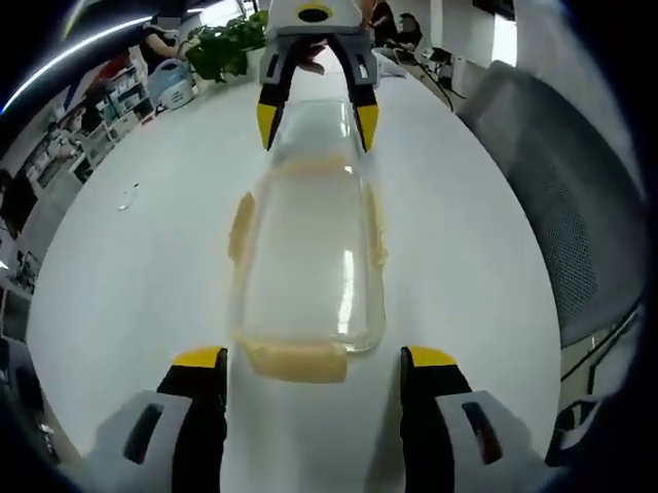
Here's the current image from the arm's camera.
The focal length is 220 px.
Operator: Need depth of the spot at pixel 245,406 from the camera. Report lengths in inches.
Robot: 4.4 in.
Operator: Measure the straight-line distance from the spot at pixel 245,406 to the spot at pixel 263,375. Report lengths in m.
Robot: 0.029 m.
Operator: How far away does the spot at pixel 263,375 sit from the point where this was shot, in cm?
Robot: 12.4 cm.
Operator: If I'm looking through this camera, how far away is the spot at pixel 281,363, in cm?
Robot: 12.8 cm.
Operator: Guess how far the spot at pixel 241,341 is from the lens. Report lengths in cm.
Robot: 13.7 cm.
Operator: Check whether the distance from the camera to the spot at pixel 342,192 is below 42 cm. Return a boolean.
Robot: True
